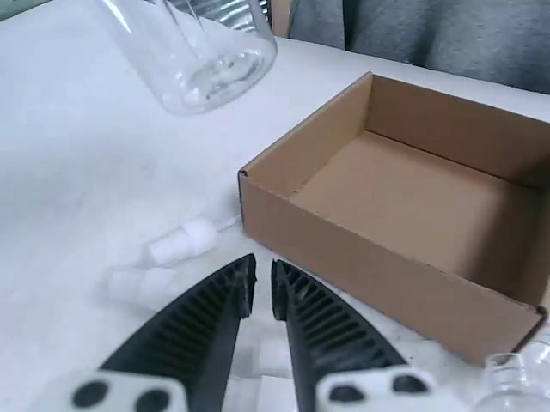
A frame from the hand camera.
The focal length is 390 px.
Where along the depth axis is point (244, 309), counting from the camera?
~12.3 cm

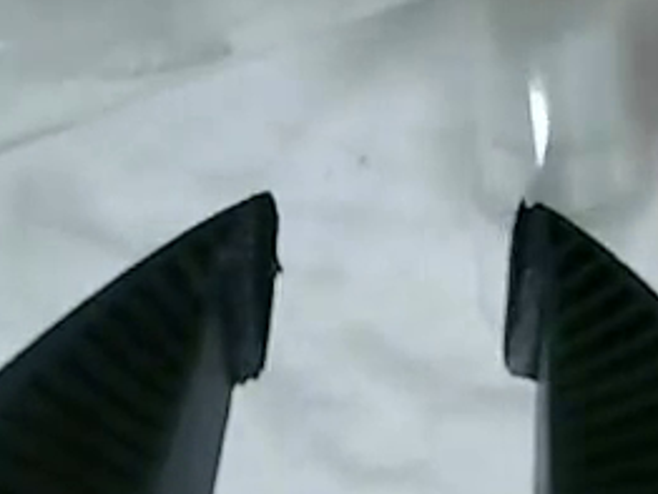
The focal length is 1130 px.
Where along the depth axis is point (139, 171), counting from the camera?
~14.3 cm

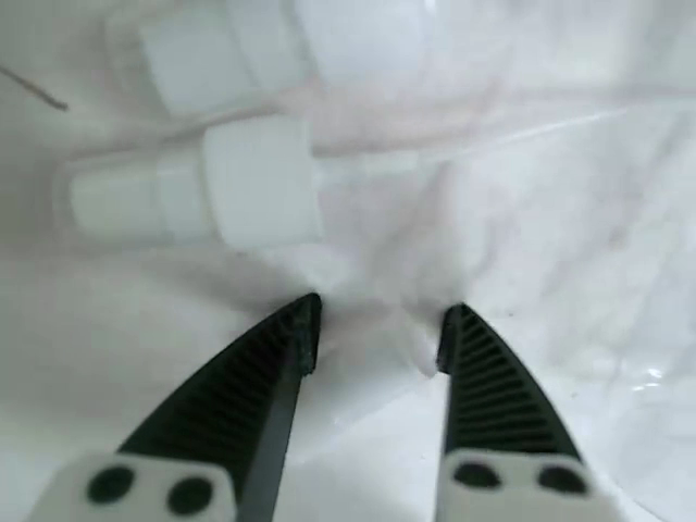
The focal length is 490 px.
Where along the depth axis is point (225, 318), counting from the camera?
~13.5 cm

